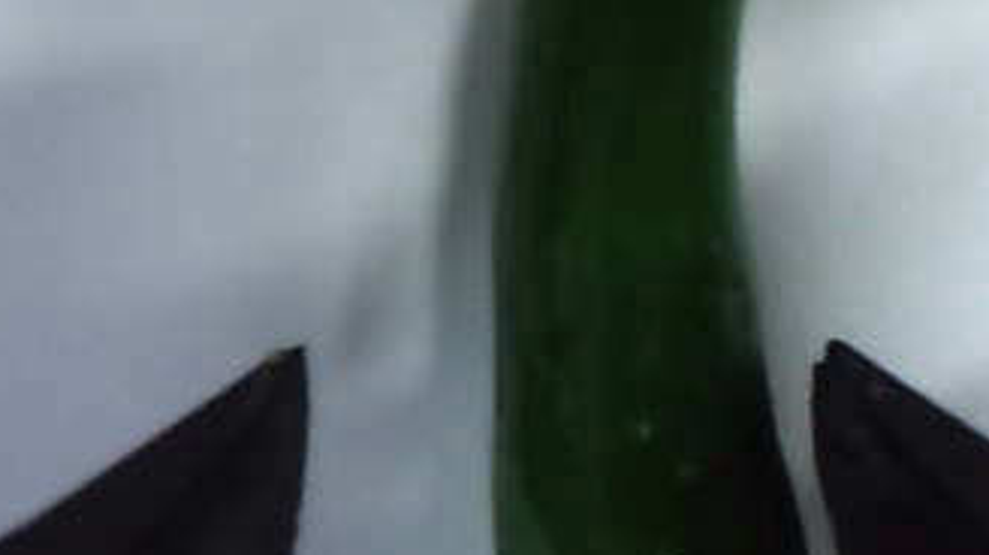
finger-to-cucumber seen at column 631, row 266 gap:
0.018 m.
